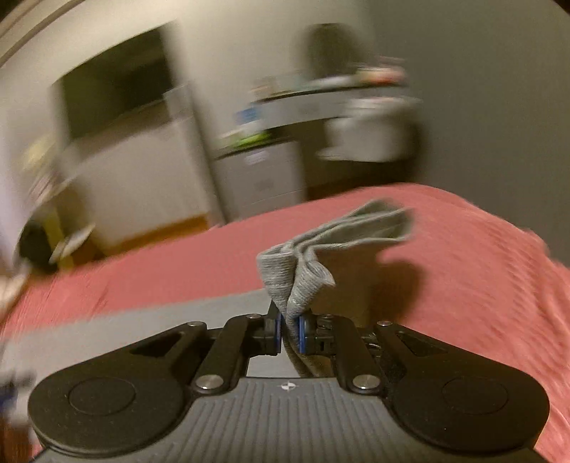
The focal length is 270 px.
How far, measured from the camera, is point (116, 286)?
451 millimetres

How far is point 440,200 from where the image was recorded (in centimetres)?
49.3

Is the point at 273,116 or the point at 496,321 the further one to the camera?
the point at 273,116

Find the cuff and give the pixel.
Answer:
(295, 281)

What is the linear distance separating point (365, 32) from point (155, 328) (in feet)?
6.94

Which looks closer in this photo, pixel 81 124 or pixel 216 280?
pixel 216 280

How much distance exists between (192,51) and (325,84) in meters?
0.90

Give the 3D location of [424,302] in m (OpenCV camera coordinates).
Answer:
(0.160, 0.071, 0.284)

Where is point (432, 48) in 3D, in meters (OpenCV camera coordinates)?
(0.739, -1.008, 0.955)

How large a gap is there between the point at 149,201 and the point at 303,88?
4.388 feet

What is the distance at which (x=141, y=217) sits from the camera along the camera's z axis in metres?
1.80

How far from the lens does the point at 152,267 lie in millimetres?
487

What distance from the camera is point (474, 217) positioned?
41.4 cm

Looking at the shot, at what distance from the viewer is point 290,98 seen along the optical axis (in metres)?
1.27

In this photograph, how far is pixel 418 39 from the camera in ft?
3.34

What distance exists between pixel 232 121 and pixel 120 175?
0.92 meters

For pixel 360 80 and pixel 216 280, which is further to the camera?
pixel 360 80

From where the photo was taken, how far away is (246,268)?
16.67 inches
